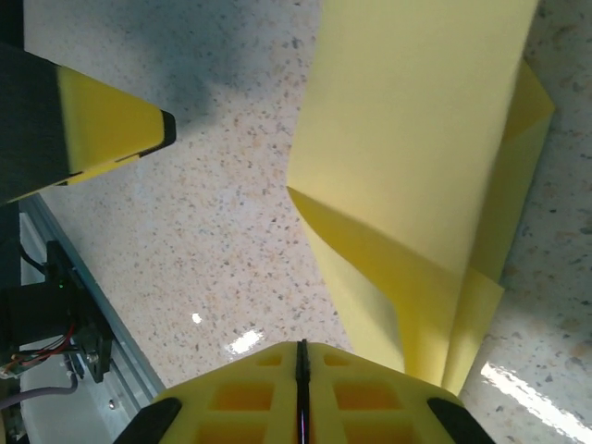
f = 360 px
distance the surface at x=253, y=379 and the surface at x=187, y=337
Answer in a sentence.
The direct distance between the surface at x=253, y=379 and the surface at x=187, y=337 works out to 19.7 cm.

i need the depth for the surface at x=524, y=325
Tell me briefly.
The depth of the surface at x=524, y=325 is 10.7 cm.

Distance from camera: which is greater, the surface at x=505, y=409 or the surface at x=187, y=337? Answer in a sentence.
Between the surface at x=505, y=409 and the surface at x=187, y=337, the greater distance from the camera belongs to the surface at x=187, y=337.

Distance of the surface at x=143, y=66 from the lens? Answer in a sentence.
Measured from the camera, the surface at x=143, y=66 is 25.8 cm away.

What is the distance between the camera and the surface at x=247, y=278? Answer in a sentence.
The camera is separated from the surface at x=247, y=278 by 19.7 cm.

